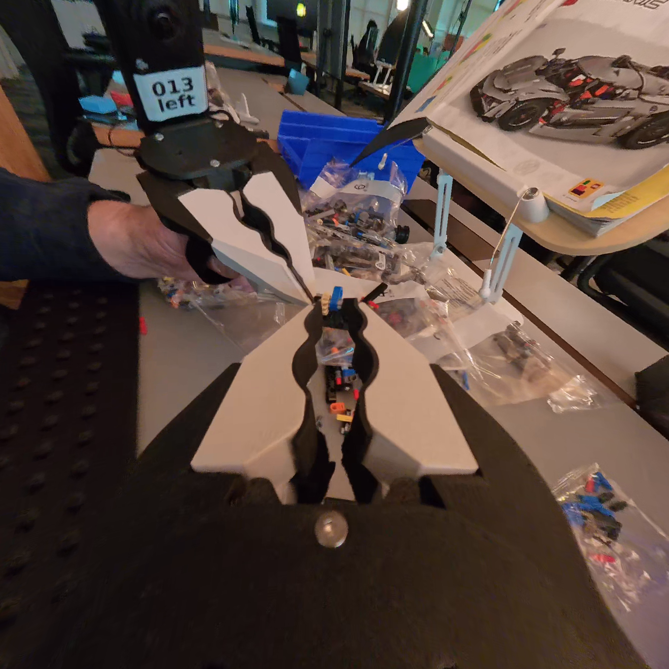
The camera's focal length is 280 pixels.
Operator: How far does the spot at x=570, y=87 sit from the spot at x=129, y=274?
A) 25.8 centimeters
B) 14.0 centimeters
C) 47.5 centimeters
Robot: C) 47.5 centimeters
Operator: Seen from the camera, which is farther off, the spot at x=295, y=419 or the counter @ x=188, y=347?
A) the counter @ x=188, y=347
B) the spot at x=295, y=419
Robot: A) the counter @ x=188, y=347
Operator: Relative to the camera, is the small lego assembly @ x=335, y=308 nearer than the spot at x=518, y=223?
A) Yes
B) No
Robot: A) Yes
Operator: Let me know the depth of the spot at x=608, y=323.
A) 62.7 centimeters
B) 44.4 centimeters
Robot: B) 44.4 centimeters
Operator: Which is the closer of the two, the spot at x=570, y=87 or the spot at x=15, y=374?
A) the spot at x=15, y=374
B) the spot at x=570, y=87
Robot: A) the spot at x=15, y=374
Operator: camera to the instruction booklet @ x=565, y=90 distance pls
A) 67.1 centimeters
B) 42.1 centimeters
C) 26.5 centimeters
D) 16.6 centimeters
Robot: C) 26.5 centimeters
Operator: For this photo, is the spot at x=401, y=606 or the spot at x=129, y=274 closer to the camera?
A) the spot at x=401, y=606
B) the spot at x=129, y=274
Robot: A) the spot at x=401, y=606
